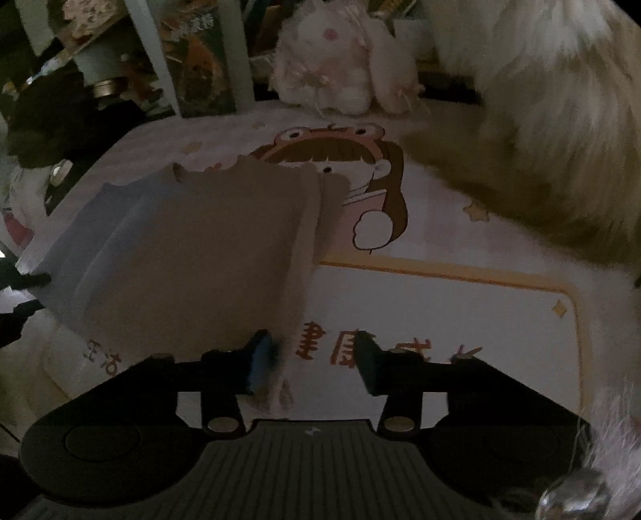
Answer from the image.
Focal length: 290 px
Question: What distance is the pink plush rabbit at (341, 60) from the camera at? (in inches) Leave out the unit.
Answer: 12.3

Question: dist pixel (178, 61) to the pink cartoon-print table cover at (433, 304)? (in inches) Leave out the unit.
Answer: 22.8

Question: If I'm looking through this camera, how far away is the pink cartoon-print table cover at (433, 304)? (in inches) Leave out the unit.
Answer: 7.5

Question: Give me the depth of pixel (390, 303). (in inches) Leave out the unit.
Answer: 7.8

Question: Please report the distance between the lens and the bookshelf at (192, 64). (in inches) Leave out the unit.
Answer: 16.4

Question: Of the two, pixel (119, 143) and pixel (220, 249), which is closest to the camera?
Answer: pixel (220, 249)

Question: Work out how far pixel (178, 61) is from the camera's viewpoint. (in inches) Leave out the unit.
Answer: 16.7

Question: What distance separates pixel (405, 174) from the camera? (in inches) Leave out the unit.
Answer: 10.8

